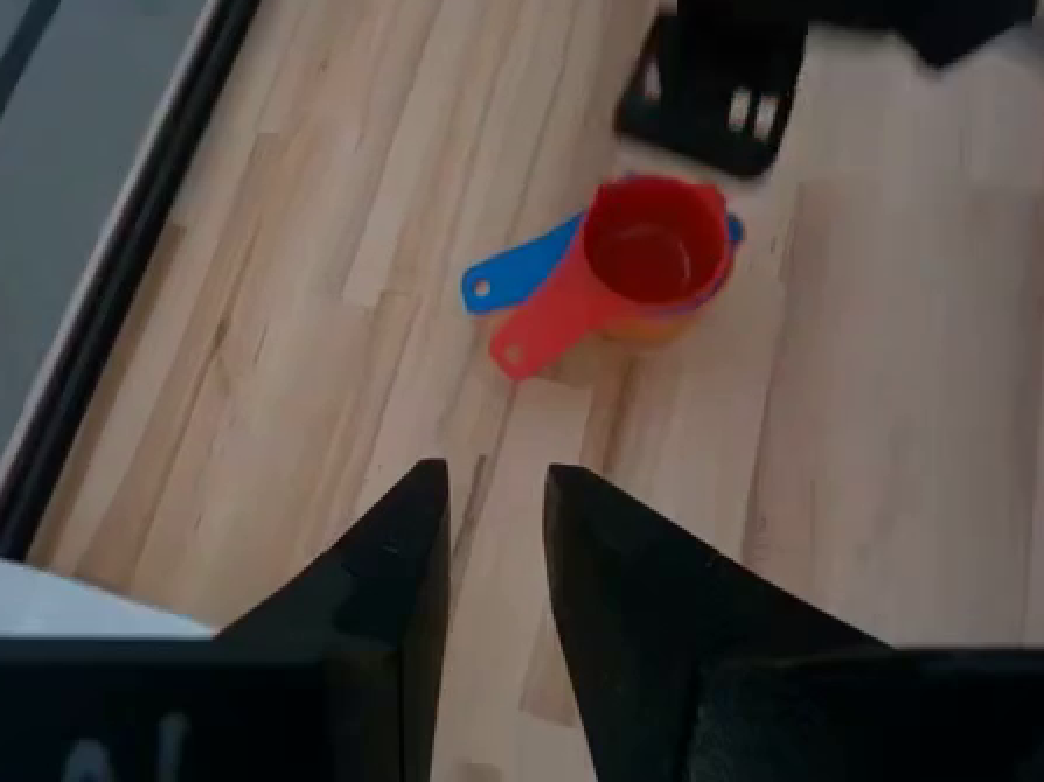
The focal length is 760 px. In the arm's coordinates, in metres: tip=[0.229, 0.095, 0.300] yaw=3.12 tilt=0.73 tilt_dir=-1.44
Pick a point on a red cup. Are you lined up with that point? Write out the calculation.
Red cup: at (645, 267)
Going straight down, the gripper lands at: (539, 617)
Gap right in the image ≈ 0.069 m
Gap up in the image ≈ 0.188 m
Image right, in the arm's axes = (cos(yaw), sin(yaw)) = (cos(3.12), sin(3.12)) = (-1.000, 0.022)
Image up, in the arm's axes = (-sin(yaw), cos(yaw)) = (-0.022, -1.000)
Move = gap right · image right + gap up · image up = 0.069 · (-1.000, 0.022) + 0.188 · (-0.022, -1.000) = (-0.073, -0.186) m
Goal = tip + move = (0.229, 0.095) + (-0.073, -0.186) = (0.156, -0.091) m
Length of the move = √((-0.073)² + (-0.186)²) = 0.200 m
Lined up (within 0.02 m)? 0.200 ≥ 0.02, so no
